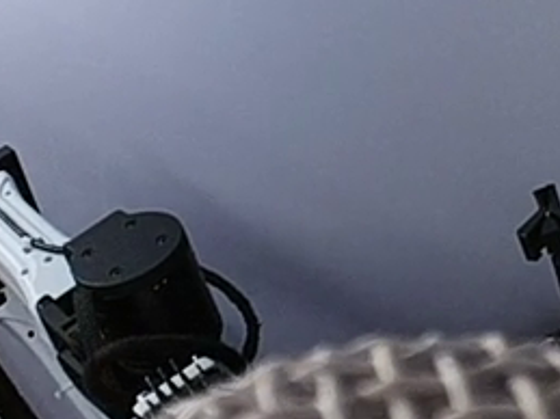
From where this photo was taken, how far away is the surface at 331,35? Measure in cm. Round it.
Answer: It's 71 centimetres away.
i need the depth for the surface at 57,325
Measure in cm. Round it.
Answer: That's 42 centimetres.
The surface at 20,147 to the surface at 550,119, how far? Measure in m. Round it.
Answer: Straight line: 0.56 metres.
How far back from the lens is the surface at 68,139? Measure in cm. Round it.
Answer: 76 centimetres.
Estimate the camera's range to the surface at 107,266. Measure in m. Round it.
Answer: About 0.33 metres from the camera.
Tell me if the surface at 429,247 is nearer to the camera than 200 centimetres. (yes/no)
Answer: Yes.
